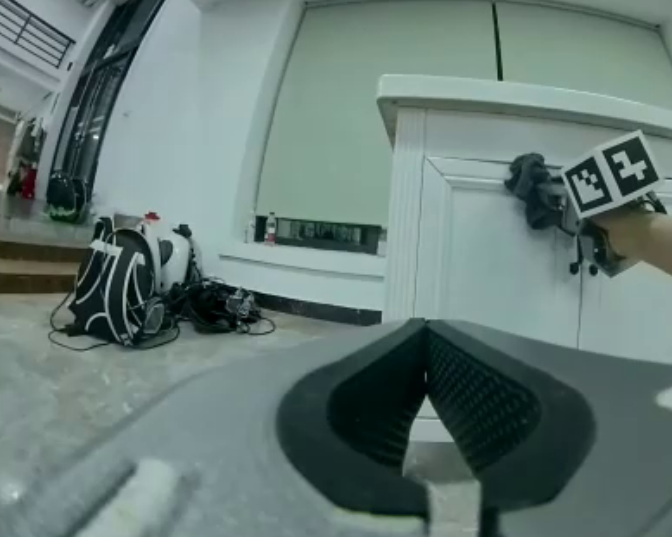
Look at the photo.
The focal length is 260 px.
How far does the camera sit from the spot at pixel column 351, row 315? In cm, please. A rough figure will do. 153
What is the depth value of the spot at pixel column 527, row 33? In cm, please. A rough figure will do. 101
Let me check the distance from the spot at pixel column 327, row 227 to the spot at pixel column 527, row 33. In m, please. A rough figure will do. 2.06
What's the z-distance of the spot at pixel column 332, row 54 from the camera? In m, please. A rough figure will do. 1.59
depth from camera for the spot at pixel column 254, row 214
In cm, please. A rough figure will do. 189
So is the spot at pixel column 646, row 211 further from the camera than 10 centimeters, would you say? yes
